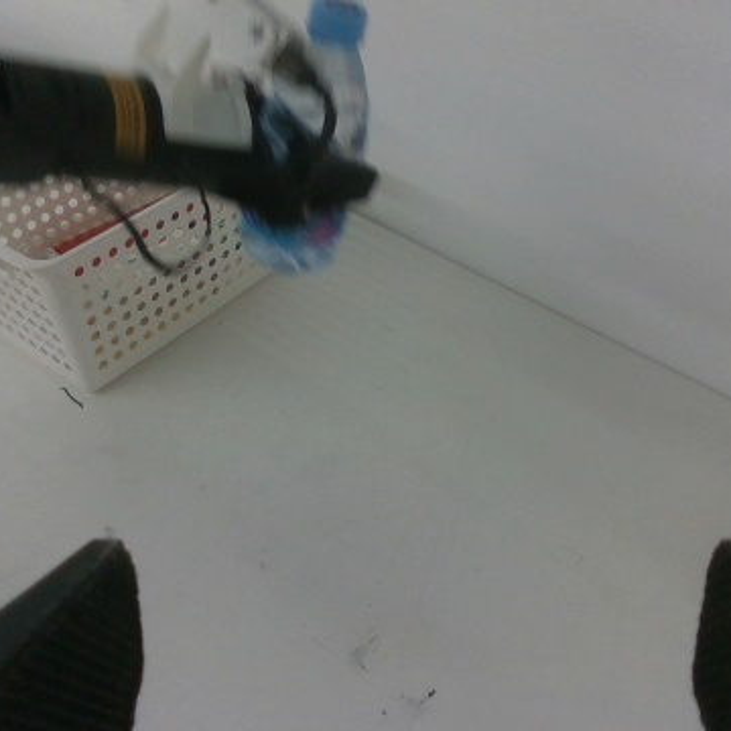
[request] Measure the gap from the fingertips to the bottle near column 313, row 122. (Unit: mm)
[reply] 394 millimeters.
